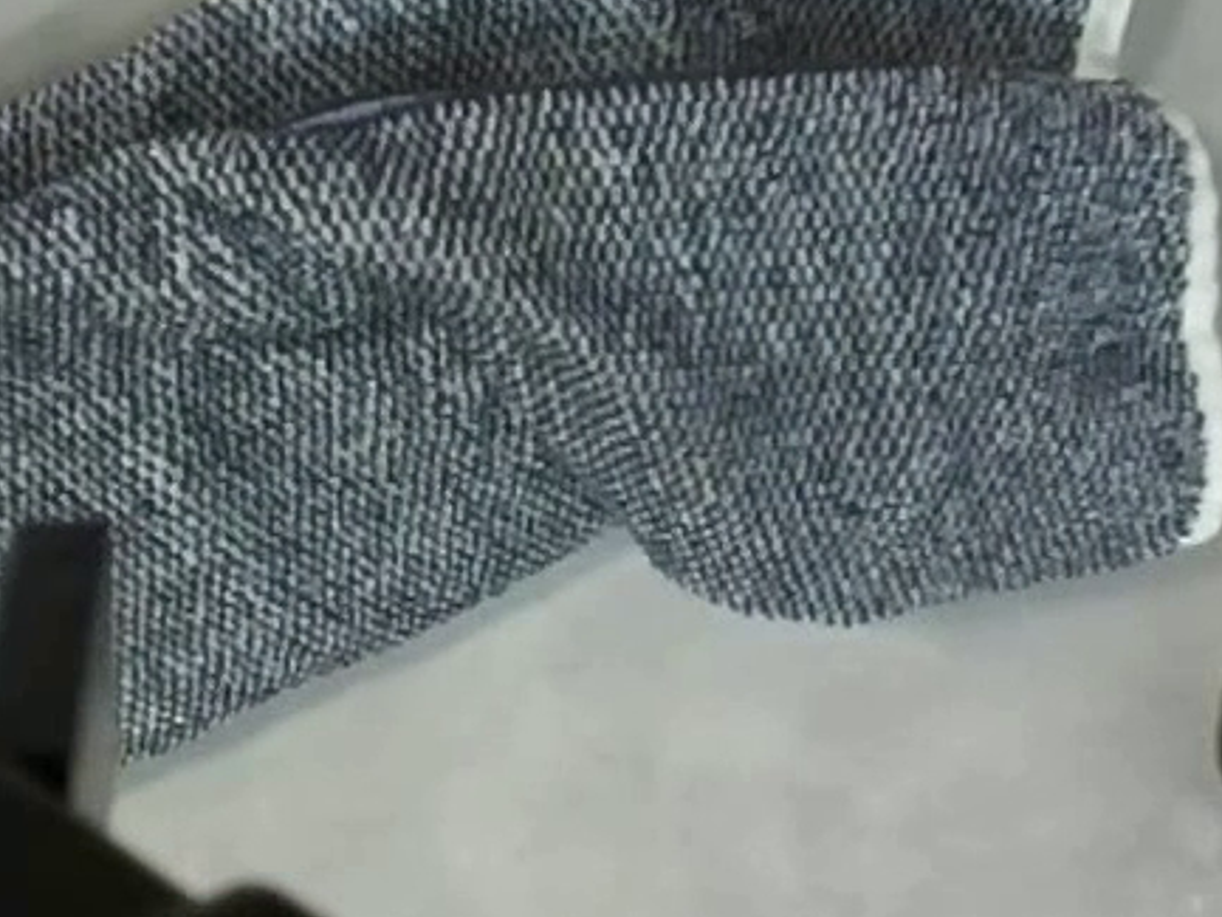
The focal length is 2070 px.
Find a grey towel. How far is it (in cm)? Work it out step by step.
Pixel: (162, 382)
Edges: (71, 59), (228, 727)
Size in pixels = sqrt((228 - 71)^2 + (727 - 59)^2) = 686 px
Physical size ≈ 13.8 cm
Distance = focal length * physical size / size in pixels = 2070 * 13.8 / 686 = 41.6 cm
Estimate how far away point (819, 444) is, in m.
0.372
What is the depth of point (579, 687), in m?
0.463
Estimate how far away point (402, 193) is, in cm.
34.3
